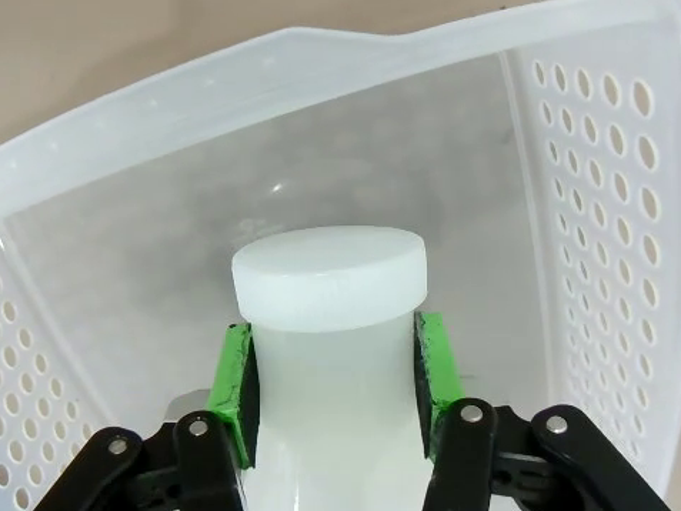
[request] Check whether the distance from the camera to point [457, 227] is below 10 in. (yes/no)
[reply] yes
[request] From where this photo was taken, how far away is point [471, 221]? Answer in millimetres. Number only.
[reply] 168
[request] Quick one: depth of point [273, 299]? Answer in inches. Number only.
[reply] 5.0
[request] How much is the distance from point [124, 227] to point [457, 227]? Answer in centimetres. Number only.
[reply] 11.1
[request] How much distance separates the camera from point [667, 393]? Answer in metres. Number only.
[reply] 0.114
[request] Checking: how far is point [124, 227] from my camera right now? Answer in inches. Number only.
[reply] 6.4
